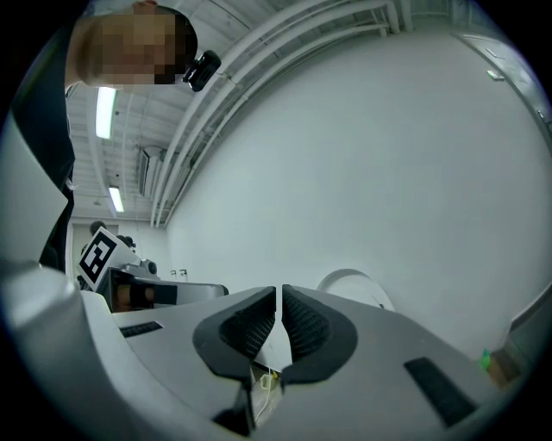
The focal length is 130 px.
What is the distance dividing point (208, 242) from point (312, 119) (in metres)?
1.56

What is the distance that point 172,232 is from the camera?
8.961 ft

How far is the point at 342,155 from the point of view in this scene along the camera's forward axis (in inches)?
22.86

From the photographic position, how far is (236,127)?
1206mm

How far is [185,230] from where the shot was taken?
2049 mm

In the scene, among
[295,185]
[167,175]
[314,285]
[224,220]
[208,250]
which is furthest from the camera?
[167,175]

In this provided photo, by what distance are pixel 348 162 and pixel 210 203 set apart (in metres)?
1.42

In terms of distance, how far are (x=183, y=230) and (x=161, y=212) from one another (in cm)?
137.8

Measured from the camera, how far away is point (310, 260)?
2.153 ft

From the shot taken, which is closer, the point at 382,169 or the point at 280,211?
the point at 382,169

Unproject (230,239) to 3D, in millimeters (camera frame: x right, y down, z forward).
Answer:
(-421, 158, 1124)

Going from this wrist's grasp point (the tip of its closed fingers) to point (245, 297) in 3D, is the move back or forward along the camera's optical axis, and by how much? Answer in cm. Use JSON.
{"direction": "back", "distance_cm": 2.7}

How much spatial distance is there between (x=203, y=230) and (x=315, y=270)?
4.692 ft

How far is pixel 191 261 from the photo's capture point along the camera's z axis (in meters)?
1.81

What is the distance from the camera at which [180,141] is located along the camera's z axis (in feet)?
4.23

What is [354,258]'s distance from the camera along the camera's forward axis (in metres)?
0.52

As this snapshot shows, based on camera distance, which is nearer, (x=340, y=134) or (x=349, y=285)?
(x=349, y=285)

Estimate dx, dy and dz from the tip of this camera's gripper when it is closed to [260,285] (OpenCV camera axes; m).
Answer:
(-0.113, 0.405, 0.765)

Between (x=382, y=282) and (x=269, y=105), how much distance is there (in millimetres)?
1479

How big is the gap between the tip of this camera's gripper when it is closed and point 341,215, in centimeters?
56.9

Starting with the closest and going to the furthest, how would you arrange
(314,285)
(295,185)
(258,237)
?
(314,285), (295,185), (258,237)

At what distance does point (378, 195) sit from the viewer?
481mm

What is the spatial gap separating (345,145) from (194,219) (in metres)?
2.00

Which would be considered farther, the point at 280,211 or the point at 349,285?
the point at 280,211

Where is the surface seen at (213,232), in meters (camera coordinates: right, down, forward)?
(-0.706, 0.128, 1.346)

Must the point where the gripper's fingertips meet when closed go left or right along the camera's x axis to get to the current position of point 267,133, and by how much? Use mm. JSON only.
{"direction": "left", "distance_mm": 72}

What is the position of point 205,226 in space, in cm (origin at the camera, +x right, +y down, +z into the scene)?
(-88.4, 5.8, 148.4)
